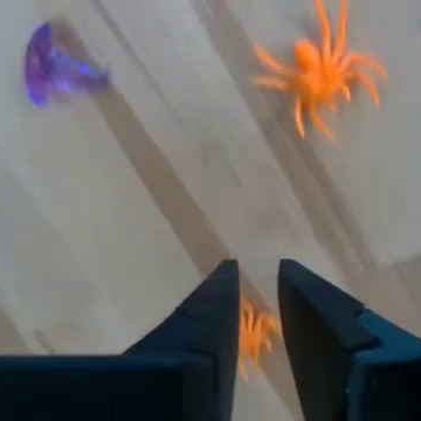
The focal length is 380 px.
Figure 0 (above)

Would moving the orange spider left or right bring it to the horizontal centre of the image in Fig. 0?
Left

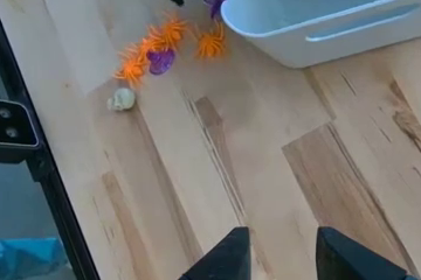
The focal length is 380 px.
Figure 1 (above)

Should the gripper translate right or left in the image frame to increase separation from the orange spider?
Right

